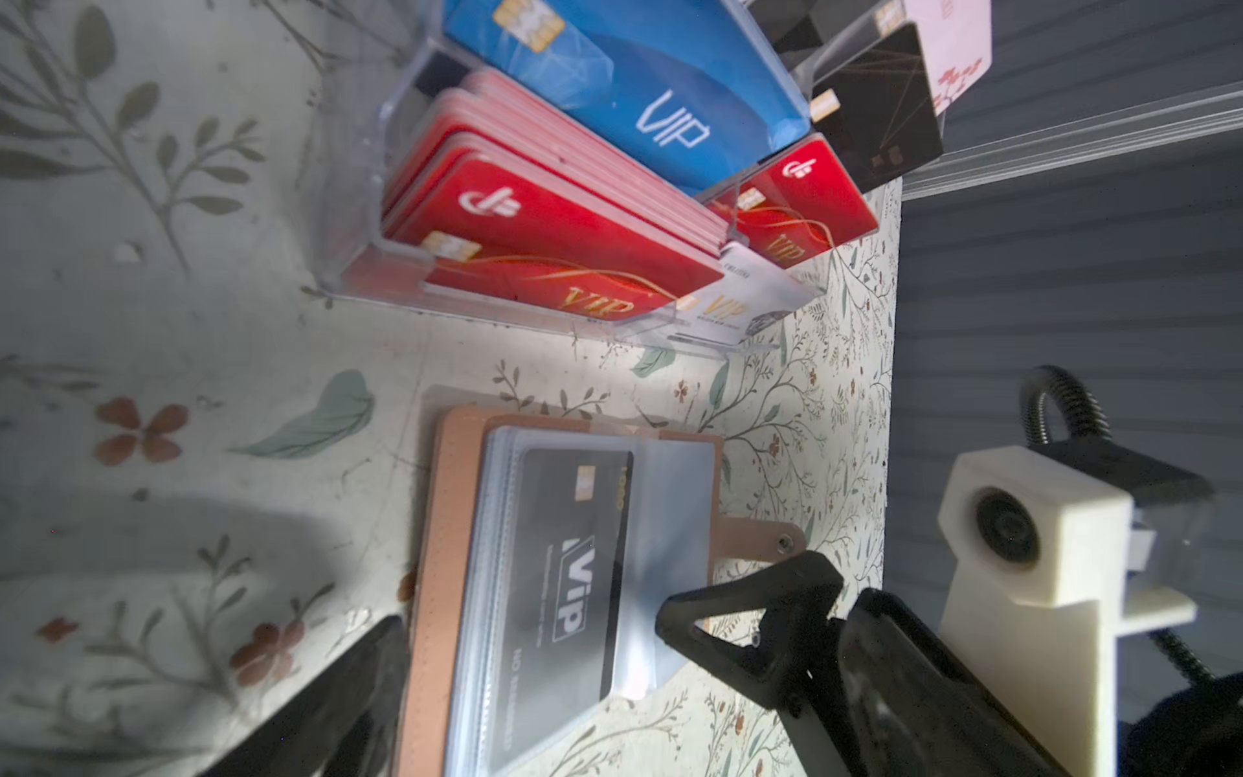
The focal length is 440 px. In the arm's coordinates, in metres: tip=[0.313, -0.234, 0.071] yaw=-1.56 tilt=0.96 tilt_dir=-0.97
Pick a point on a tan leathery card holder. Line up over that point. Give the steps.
Tan leathery card holder: at (450, 512)
Going straight down, the gripper lands at: (491, 581)
Offset right in the image: about -0.009 m
Offset up in the image: about 0.019 m
Image right, in the arm's axes = (cos(yaw), sin(yaw)) = (cos(-1.56), sin(-1.56)) = (0.011, -1.000)
Image up, in the arm's axes = (-sin(yaw), cos(yaw)) = (1.000, 0.011)
Move = offset right * image right + offset up * image up = -0.009 * (0.011, -1.000) + 0.019 * (1.000, 0.011) = (0.019, 0.009) m
Goal = tip + move = (0.313, -0.234) + (0.019, 0.009) = (0.332, -0.225) m
Length of the move = sqrt(0.019^2 + 0.009^2) = 0.021 m
Lined up before moving (within 0.02 m)? 0.021 >= 0.02, so no
